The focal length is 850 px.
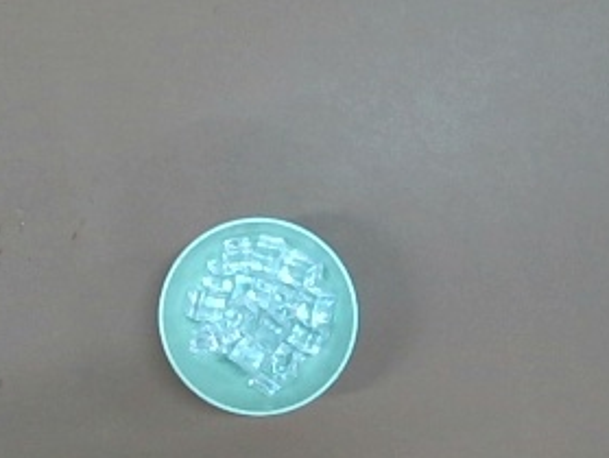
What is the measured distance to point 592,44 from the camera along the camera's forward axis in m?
0.615

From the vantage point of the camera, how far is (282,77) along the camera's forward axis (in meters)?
0.617

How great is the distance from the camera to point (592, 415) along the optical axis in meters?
0.618

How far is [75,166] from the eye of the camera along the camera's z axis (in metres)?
0.619

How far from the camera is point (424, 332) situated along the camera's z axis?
24.31 inches

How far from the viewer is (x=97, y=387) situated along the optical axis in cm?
62.0

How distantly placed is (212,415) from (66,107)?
0.817 feet

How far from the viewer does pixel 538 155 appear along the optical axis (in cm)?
61.6

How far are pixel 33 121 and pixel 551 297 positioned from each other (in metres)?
0.398

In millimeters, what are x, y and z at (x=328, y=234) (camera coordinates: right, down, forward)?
(17, 5, 617)

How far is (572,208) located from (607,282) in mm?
60

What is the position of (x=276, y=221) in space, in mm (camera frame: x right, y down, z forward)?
(-19, -4, 578)

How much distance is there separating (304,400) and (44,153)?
10.23 inches

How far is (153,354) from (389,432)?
0.184 metres

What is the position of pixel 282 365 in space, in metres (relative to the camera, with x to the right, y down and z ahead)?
(-0.015, 0.096, 0.589)

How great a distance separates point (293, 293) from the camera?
59.0 centimetres

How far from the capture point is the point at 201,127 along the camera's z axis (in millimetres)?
617

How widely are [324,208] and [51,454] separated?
275 millimetres
